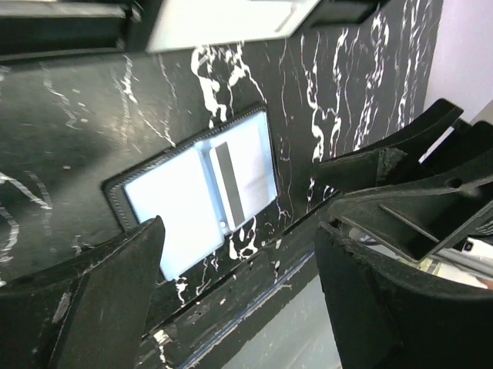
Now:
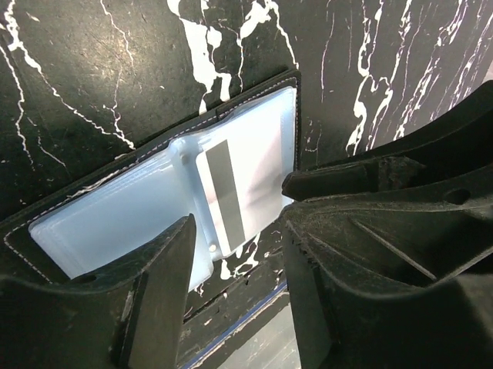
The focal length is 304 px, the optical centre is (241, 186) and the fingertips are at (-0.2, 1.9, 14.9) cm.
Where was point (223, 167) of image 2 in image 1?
[226, 161]
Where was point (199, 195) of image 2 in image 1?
[212, 178]
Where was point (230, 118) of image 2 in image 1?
[227, 129]
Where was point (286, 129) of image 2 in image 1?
[263, 138]
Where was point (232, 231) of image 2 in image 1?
[235, 210]
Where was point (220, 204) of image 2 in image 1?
[226, 187]
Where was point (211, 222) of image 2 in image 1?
[221, 199]
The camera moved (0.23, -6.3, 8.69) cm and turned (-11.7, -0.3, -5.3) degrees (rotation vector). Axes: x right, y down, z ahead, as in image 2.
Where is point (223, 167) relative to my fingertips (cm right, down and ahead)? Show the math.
Match in image 1: (226, 161)
Lens distortion: small
With the camera's turn undone = (226, 161) rotated by (11.7, 0.3, 5.3) degrees = (232, 95)
Shift in y = 95 - 167 = -72 px
Pixels from centre = 95 - 186 = -91 px
Depth = (focal length · move down - pixels from centre · move ahead) / shift = (304 · (-6.3) - (-91) · 8.69) / (-72) = (-1915.2 - (-790.79)) / (-72) = -1124.41 / (-72) = 15.6 cm
Right of the camera = (x - centre x) · depth / focal length = (223 - 241) · 15.6 / 304 = -0.9 cm
Down from the camera = (y - centre y) · depth / focal length = (167 - 186) · 15.6 / 304 = -1.0 cm
Offset = (right, down, depth) - fingertips = (-0.9, -1.0, 15.6) - (-0.2, 1.9, 14.9) = (-0.7, -2.9, 0.7) cm
Between the fingers? no
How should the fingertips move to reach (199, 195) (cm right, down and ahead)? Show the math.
Match in image 1: (212, 178)
Lens distortion: small
With the camera's turn undone = (212, 178) rotated by (11.7, 0.3, 5.3) degrees = (217, 112)
Shift in y = 112 - 195 = -83 px
Pixels from centre = 112 - 186 = -74 px
Depth = (focal length · move down - pixels from centre · move ahead) / shift = (304 · (-6.3) - (-74) · 8.69) / (-83) = (-1915.2 - (-643.06)) / (-83) = -1272.14 / (-83) = 15.3 cm
Right of the camera = (x - centre x) · depth / focal length = (199 - 241) · 15.3 / 304 = -2.1 cm
Down from the camera = (y - centre y) · depth / focal length = (195 - 186) · 15.3 / 304 = 0.5 cm
Offset = (right, down, depth) - fingertips = (-2.1, 0.5, 15.3) - (-0.2, 1.9, 14.9) = (-1.9, -1.4, 0.4) cm
Between the fingers? maybe
